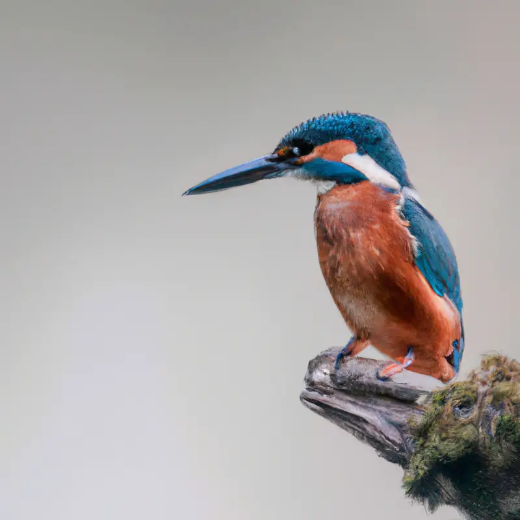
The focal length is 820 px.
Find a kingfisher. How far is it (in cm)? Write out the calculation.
Position in the image: (372, 242)
Edge pixels: (301, 123), (452, 379)
Size in pixels = √((452 − 301)² + (379 − 123)²) = 297 px
Real size ≈ 10.6 cm
Distance = focal length × real size / size in pixels = 820 × 10.6 / 297 = 29.3 cm
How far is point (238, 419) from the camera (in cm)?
34.0
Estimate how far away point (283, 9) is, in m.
0.349
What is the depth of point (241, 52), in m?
0.356
